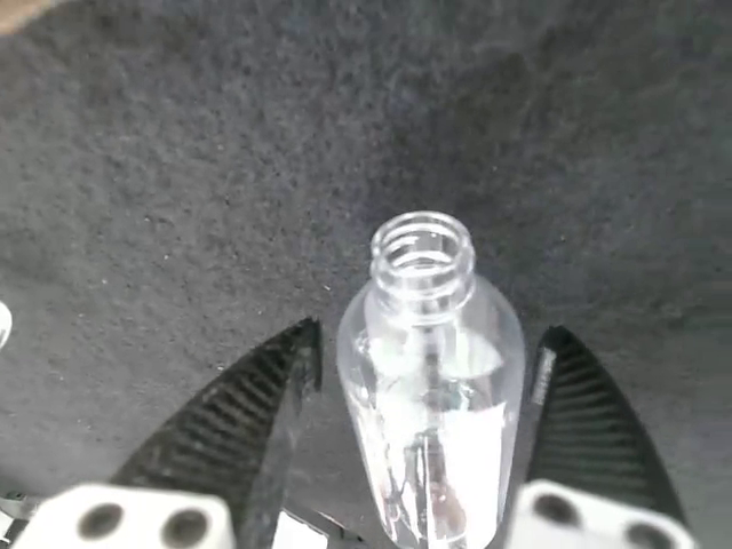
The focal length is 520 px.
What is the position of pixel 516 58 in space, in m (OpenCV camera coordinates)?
(0.026, -0.036, 0.088)

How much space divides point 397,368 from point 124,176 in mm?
79

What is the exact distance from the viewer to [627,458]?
0.277 ft

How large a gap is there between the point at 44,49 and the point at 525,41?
0.307 feet

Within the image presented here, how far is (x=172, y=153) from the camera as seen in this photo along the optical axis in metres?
0.117

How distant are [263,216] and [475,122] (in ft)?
0.177

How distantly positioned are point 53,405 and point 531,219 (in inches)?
8.23

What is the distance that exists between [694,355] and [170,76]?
13.5 centimetres

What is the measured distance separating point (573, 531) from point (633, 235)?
2.43 inches

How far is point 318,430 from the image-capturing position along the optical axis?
0.621 feet

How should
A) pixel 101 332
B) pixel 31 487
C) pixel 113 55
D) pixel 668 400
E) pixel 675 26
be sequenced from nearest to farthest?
pixel 675 26 < pixel 113 55 < pixel 668 400 < pixel 101 332 < pixel 31 487

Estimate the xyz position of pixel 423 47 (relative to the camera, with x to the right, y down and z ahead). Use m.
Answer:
(0.011, -0.038, 0.090)

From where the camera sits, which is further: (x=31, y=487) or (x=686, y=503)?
(x=31, y=487)

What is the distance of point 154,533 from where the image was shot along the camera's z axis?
7.2 cm

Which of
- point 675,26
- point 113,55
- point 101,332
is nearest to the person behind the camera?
point 675,26

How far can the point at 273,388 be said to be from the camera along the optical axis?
10.4 centimetres

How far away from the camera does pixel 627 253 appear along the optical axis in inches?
4.34

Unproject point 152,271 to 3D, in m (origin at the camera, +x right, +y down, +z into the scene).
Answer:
(-0.058, 0.001, 0.146)

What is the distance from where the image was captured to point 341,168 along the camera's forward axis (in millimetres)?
110

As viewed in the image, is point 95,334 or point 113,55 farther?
point 95,334

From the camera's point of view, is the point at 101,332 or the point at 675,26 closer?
the point at 675,26

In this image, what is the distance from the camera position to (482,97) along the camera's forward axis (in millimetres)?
94

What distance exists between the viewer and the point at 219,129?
0.360 ft
